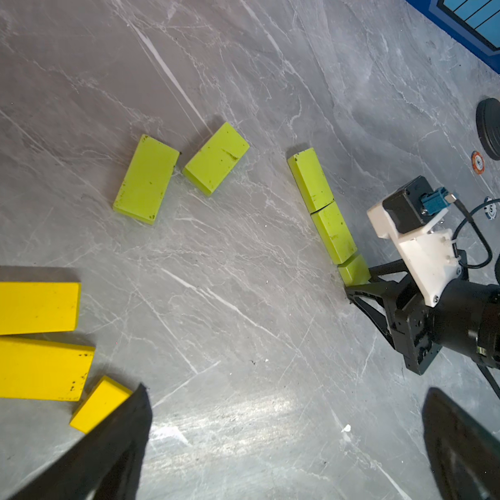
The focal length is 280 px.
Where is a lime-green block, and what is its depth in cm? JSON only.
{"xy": [149, 172], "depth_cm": 21.8}
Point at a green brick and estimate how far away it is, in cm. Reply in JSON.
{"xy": [305, 165], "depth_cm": 29.7}
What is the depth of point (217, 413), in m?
0.239
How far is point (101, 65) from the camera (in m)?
0.222
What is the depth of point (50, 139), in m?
0.200
